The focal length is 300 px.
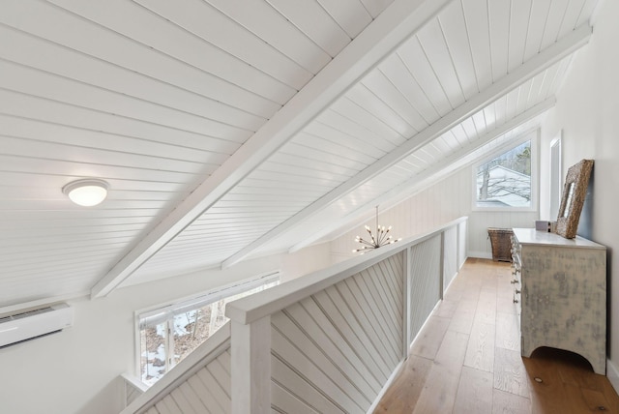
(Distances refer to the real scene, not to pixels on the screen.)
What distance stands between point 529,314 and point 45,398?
164 inches

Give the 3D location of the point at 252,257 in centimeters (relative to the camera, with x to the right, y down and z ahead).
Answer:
(-95, 85, 509)

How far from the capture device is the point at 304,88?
62.6 inches

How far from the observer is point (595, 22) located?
6.96ft

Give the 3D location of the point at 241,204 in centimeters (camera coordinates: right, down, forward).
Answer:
(-62, -2, 275)

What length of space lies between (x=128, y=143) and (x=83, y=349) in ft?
9.13

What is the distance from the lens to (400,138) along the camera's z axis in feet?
9.29

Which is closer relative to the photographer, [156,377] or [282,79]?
[282,79]

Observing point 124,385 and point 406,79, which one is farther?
point 124,385

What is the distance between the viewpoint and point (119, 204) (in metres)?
1.91

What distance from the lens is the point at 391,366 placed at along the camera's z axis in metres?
1.80

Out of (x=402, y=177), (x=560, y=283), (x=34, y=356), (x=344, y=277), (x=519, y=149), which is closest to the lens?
(x=344, y=277)

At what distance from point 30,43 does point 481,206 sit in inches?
261

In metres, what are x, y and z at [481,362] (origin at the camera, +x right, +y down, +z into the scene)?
(1.16, 1.05, 2.06)

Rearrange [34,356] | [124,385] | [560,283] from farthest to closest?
1. [124,385]
2. [34,356]
3. [560,283]

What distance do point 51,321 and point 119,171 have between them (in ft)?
7.01

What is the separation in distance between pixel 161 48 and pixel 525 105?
4.13 meters

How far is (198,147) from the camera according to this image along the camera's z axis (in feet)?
5.67

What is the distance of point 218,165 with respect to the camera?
1.94m

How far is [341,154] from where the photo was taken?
2.64m

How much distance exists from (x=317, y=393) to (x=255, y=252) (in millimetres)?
3920

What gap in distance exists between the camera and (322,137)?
7.36 ft

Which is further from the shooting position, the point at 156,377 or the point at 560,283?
the point at 156,377
